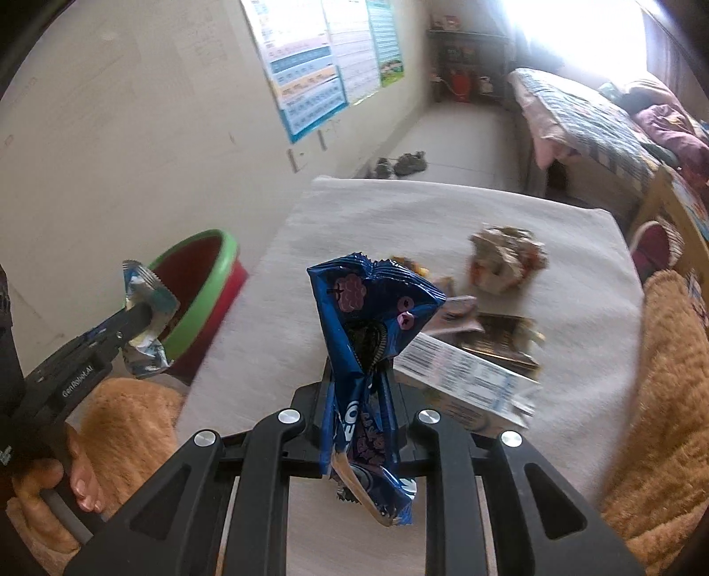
> Which is farther away in this picture, the spot located at (465, 381) or the table located at (355, 213)?
The table.
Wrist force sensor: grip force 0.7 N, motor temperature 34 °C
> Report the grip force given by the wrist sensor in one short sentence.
The grip force is 0.7 N.
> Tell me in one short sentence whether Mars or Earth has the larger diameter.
Earth has a larger diameter than Mars.
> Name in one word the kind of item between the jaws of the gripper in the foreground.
Wrapper
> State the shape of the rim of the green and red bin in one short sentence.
The rim of the bin is rounded.
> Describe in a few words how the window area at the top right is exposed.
Very bright and overexposed.
> How far away from the viewer does the dark blue biscuit wrapper located at (372, 310) sit?
10.6 cm.
> How far would I have to move to get from the dark blue biscuit wrapper located at (372, 310) to the spot located at (465, 381) in a straight line?
10.5 cm.
